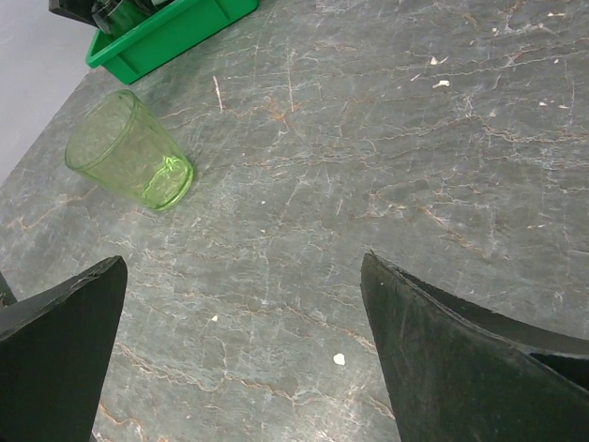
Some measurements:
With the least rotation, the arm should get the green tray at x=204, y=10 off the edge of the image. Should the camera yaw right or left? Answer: right
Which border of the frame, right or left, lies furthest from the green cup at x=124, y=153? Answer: right
